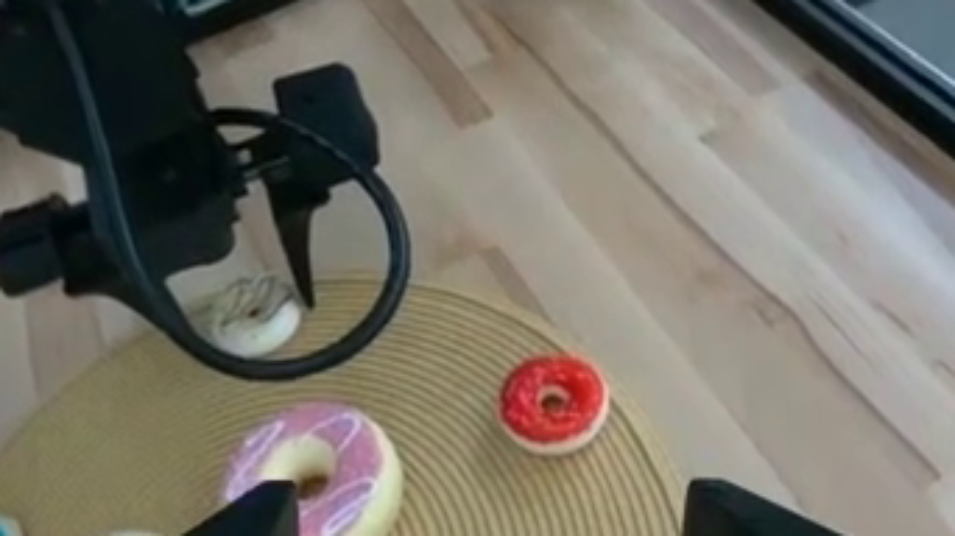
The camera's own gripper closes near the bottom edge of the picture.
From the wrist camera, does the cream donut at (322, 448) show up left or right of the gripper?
Left!
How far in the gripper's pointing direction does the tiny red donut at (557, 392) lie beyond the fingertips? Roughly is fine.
It's 29 centimetres.
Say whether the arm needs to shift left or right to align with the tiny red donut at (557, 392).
Right.
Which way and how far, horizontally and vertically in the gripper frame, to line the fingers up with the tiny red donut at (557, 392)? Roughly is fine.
It's 5 centimetres to the right and 10 centimetres down in the gripper's frame.
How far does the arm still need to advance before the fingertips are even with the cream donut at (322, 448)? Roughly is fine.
The cream donut at (322, 448): 27 centimetres.
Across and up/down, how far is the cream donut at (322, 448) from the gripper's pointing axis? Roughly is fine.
The alignment correction needed for the cream donut at (322, 448) in the end effector's frame is 6 centimetres to the left and 12 centimetres down.
